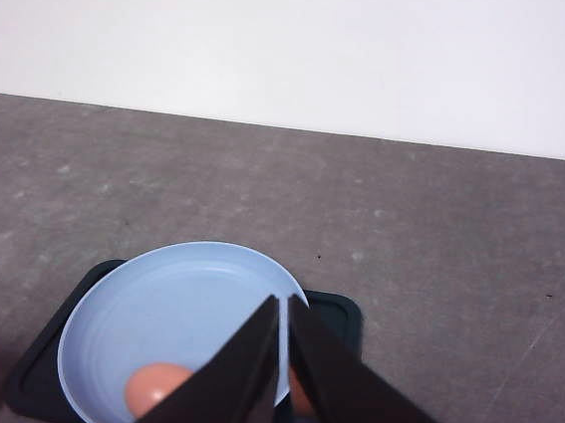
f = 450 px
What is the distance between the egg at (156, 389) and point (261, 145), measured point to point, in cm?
43.8
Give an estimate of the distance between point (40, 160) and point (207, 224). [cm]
28.7
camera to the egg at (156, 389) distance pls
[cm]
30.7
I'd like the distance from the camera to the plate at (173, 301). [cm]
41.8
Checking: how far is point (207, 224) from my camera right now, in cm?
52.5
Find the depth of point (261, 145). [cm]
68.2
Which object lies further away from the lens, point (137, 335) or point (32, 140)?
point (32, 140)
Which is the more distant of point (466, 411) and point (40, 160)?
point (40, 160)
